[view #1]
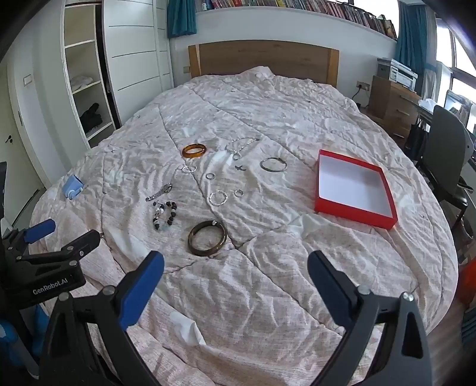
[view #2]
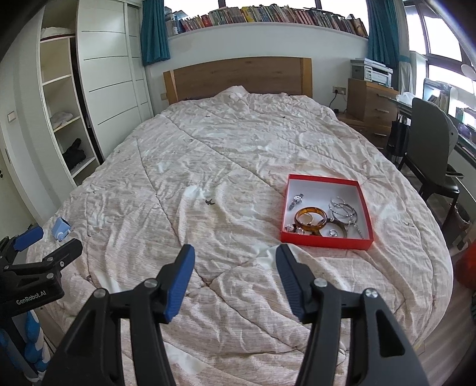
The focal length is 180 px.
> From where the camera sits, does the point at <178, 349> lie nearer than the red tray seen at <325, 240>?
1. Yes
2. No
1.
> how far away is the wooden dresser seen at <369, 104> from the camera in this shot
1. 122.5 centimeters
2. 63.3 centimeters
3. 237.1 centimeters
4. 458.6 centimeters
1.
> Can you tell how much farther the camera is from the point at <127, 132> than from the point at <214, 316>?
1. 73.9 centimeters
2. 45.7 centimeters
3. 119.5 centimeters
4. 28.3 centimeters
3.
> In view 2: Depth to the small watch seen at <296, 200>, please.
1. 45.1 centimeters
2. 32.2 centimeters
1.
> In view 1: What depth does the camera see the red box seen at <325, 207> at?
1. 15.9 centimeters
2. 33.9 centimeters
2.
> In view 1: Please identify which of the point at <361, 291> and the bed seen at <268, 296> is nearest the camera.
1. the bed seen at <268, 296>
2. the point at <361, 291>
2.
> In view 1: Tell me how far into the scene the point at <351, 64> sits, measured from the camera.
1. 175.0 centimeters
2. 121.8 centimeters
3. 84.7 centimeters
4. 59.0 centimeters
2.
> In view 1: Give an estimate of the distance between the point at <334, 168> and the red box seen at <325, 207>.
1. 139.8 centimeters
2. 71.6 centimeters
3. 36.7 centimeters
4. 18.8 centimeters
4.
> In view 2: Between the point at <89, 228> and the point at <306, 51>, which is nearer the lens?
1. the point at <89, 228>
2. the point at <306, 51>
1.
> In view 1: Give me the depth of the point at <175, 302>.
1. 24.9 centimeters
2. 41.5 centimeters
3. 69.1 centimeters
1.
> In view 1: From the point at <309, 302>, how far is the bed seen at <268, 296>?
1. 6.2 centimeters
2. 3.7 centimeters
1.
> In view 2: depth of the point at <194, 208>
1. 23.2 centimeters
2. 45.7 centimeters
2.
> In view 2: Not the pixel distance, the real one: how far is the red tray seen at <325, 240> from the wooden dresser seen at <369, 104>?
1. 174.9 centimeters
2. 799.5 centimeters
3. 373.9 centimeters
1.
